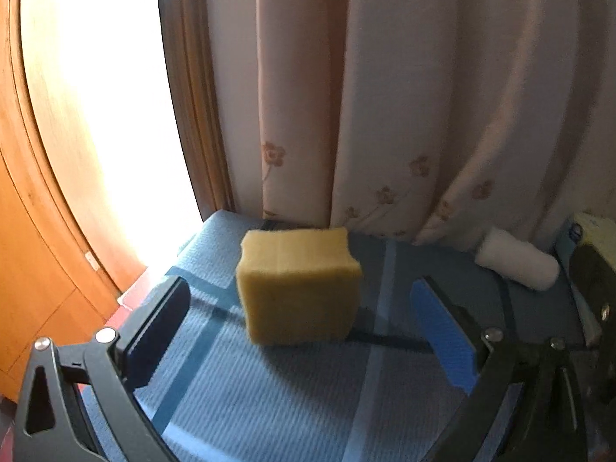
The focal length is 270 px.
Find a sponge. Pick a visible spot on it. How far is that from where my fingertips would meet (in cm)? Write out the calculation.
Where the fingertips would meet: at (299, 272), depth ≈ 13.1 cm
Sponge: at (298, 281), depth ≈ 12.6 cm
Forward = object depth - fingertip depth = 12.6 - 13.1 = -0.5 cm
Right of the fingertips ≈ 0.0 cm
Down from the fingertips ≈ 0.3 cm
Straight-line distance = sqrt(forward^2 + right^2 + down^2) = sqrt((-0.5)^2 + 0.0^2 + 0.3^2) = 0.6 cm
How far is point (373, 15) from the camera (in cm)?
10.8
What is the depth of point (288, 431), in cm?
10.4
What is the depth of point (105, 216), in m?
0.891
